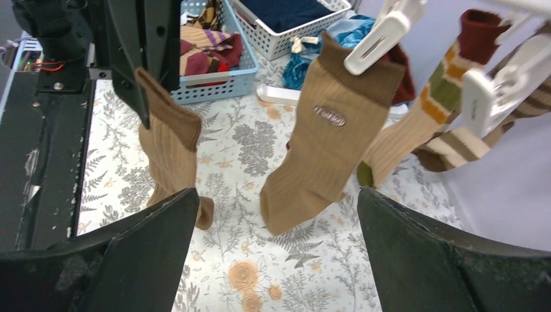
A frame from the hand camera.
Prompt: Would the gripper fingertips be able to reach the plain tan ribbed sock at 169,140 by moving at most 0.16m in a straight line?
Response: yep

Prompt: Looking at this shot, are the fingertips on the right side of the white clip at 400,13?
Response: nope

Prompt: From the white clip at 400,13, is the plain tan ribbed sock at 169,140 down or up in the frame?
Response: down

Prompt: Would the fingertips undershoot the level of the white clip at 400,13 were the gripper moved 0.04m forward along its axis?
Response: yep

